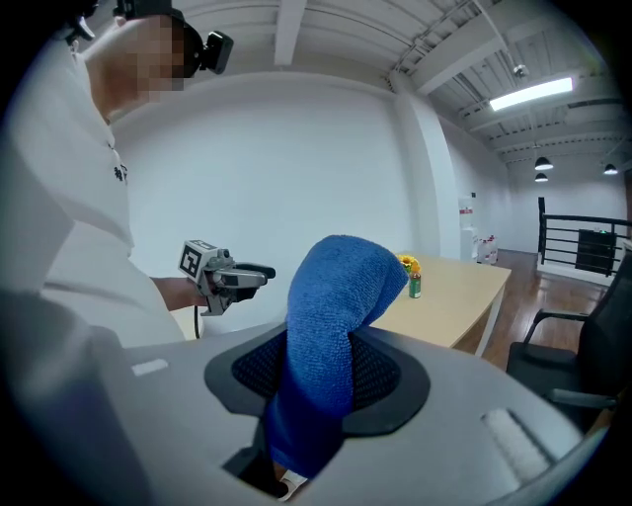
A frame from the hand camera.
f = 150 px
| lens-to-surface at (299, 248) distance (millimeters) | 1182 |
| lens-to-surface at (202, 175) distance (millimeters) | 898 |
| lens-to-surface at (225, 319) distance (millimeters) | 1064 |
